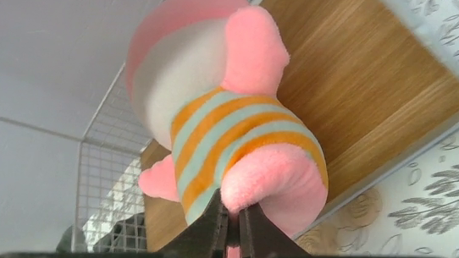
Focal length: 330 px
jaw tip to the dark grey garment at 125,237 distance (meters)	0.24
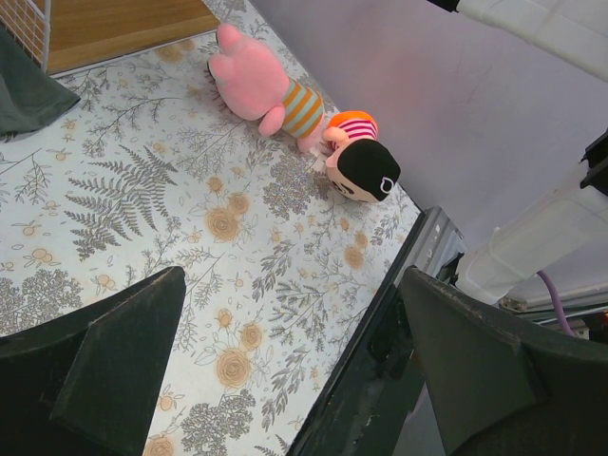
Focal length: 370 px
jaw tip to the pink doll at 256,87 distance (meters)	0.41
